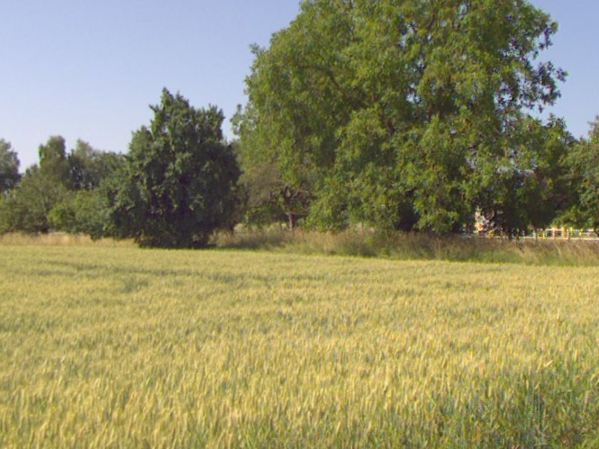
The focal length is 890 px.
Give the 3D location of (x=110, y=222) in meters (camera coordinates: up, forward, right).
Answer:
(0.11, 42.64, -9.16)

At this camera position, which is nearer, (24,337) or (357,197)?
(24,337)

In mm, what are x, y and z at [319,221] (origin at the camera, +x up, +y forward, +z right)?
(125, 40232, 835)

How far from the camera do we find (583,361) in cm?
694

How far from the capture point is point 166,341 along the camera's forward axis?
31.2 ft

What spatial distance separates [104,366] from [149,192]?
116 feet

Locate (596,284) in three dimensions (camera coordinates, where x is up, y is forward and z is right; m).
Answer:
(-1.07, 17.03, 5.46)

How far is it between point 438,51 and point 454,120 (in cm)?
292

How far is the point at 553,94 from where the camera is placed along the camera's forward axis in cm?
4282

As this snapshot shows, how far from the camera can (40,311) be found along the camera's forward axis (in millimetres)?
12375

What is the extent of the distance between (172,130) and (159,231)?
4.80 metres

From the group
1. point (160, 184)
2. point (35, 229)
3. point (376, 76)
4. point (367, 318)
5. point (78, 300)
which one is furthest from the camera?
point (35, 229)

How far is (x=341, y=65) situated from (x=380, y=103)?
8.93 feet

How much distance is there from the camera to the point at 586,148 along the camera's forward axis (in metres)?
37.7

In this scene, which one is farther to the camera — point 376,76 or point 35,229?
point 35,229

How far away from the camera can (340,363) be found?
745cm

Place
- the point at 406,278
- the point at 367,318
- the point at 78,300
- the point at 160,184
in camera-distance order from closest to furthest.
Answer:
the point at 367,318 → the point at 78,300 → the point at 406,278 → the point at 160,184

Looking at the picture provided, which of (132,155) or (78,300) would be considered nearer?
(78,300)

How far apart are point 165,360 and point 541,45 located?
37622 millimetres

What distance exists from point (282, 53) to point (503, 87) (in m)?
11.2

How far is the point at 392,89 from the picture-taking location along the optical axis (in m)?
39.1

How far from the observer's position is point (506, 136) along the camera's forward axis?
3793 cm

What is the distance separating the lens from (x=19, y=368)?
7517 millimetres
